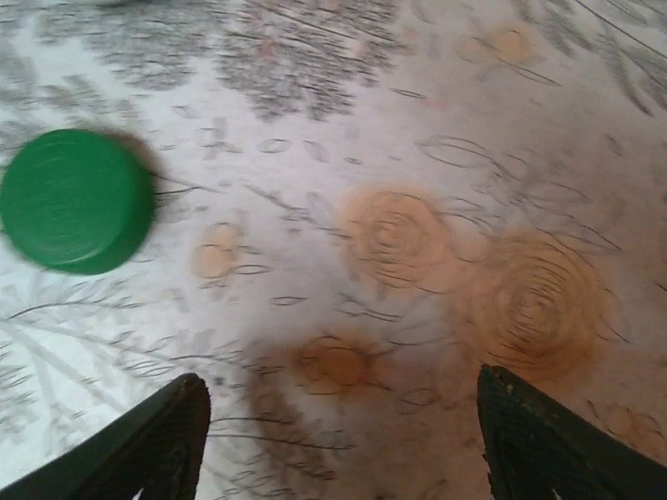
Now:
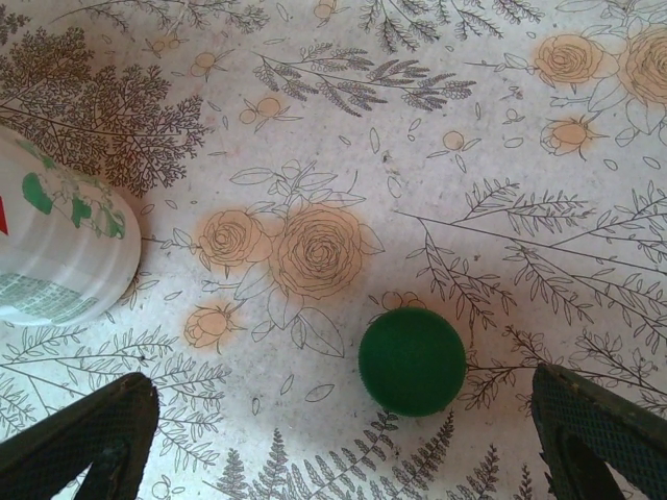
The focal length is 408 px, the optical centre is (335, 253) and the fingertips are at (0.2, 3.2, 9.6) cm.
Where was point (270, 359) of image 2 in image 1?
[416, 448]
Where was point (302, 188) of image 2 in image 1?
[530, 199]
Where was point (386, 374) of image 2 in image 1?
out of view
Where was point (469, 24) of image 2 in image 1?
out of view
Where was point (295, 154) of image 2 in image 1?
[532, 141]
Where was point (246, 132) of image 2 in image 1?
[463, 76]
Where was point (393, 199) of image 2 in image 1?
[662, 266]
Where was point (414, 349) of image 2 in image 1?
out of view
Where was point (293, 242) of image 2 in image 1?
[495, 281]
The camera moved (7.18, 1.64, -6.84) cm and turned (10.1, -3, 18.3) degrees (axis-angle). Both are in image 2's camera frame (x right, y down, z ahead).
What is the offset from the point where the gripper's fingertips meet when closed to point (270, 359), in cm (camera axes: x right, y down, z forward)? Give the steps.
Same point in image 1: (416, 448)
Lens distortion: small
With the camera's turn undone = (416, 448) rotated by (-10.1, 3, -18.3) degrees = (524, 503)
Disparity in x = 524 − 270 = 254 px
Pixels from centre = 524 − 335 = 189 px
Depth = (focal length × move right − pixels from centre × move ahead) ÷ disparity = (408 × 7.18 − 189 × (-6.84)) ÷ 254 = (2929.44 − (-1292.76)) ÷ 254 = 4222.2 ÷ 254 = 16.6 cm
Right of the camera = (x − centre x) × depth ÷ focal length = (270 − 335) × 16.6 ÷ 408 = -2.6 cm
Down from the camera = (y − centre y) × depth ÷ focal length = (359 − 253) × 16.6 ÷ 408 = 4.3 cm
From the fingertips = (right, down, depth) − fingertips = (-2.6, 4.3, 16.6) − (0.2, 3.2, 9.6) = (-2.8, 1.1, 7.0) cm
Between the fingers? no
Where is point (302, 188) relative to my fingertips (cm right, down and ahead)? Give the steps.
Same point in image 1: (530, 199)
Lens distortion: small
With the camera's turn undone = (530, 199) rotated by (-10.1, 3, -18.3) degrees = (536, 208)
Disparity in x = 536 − 302 = 234 px
Pixels from centre = 536 − 335 = 201 px
Depth = (focal length × move right − pixels from centre × move ahead) ÷ disparity = (408 × 7.18 − 201 × (-6.84)) ÷ 234 = (2929.44 − (-1374.84)) ÷ 234 = 4304.28 ÷ 234 = 18.4 cm
Right of the camera = (x − centre x) × depth ÷ focal length = (302 − 335) × 18.4 ÷ 408 = -1.5 cm
Down from the camera = (y − centre y) × depth ÷ focal length = (188 − 253) × 18.4 ÷ 408 = -2.9 cm
From the fingertips = (right, down, depth) − fingertips = (-1.5, -2.9, 18.4) − (0.2, 3.2, 9.6) = (-1.7, -6.1, 8.8) cm
Between the fingers? no
